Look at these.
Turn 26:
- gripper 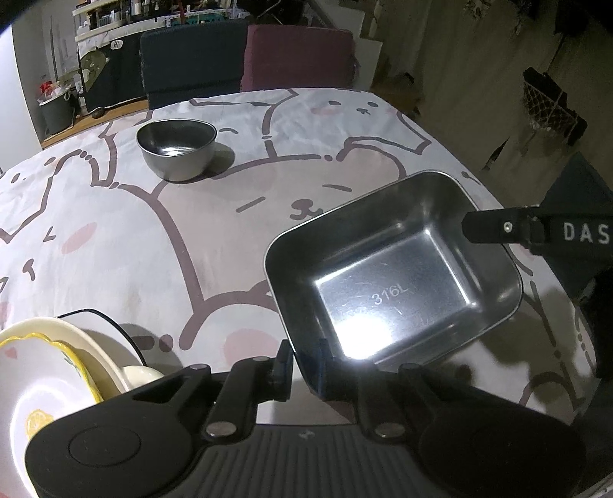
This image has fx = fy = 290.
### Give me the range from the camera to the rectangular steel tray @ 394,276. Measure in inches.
7.4 inches

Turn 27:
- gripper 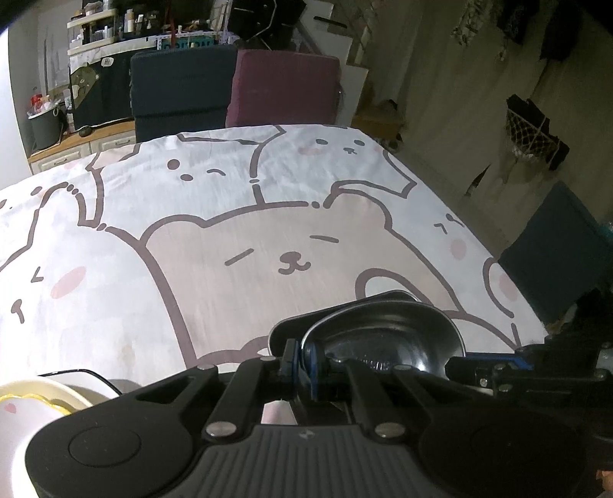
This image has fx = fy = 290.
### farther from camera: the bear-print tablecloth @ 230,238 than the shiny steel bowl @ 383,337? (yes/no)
Yes

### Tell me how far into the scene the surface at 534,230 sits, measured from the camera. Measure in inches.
32.4 inches

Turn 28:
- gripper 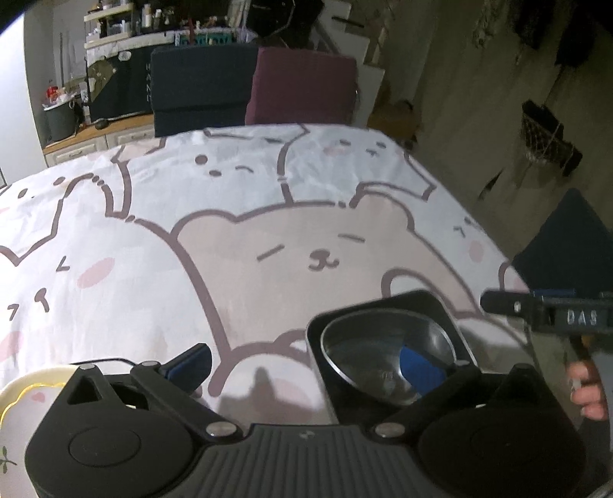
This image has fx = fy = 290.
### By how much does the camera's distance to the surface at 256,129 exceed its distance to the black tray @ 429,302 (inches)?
10.5 inches

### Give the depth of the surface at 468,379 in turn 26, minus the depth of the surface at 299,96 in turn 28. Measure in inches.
-53.6 inches

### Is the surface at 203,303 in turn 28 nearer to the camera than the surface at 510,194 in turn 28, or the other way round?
The surface at 203,303 in turn 28

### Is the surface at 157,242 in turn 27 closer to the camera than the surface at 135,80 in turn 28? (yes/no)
Yes

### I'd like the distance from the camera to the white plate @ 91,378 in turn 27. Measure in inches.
6.1 inches

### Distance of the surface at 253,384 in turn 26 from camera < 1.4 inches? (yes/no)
No

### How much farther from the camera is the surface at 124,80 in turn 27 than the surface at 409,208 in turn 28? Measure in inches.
31.0 inches

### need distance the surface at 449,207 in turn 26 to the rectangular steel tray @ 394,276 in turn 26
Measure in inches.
2.4 inches

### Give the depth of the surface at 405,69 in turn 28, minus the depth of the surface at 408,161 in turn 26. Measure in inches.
70.9 inches

